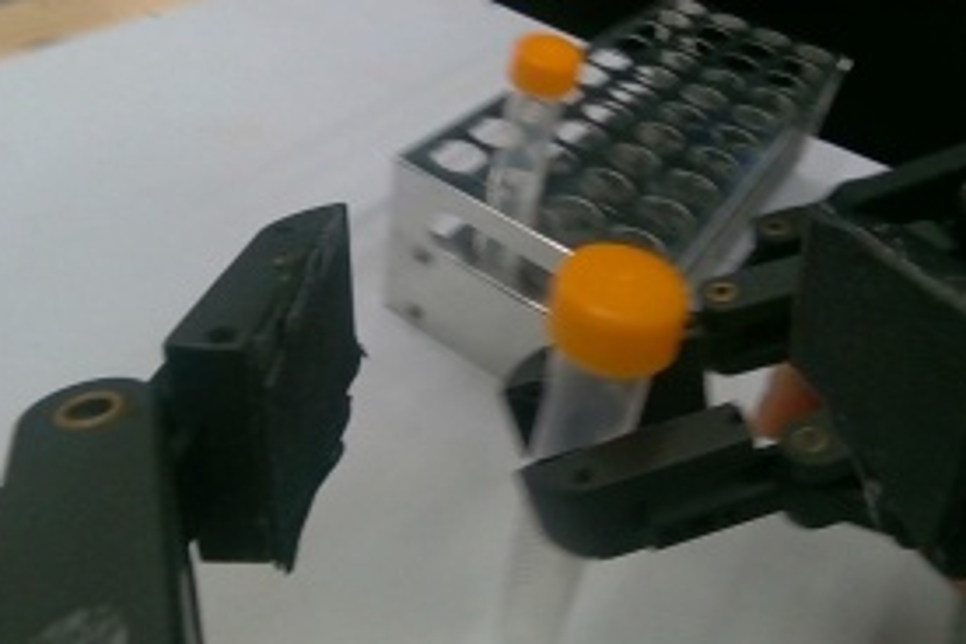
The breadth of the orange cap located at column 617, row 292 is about 2.2 centimetres.
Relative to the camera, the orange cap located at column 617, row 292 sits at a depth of 12.0 centimetres.
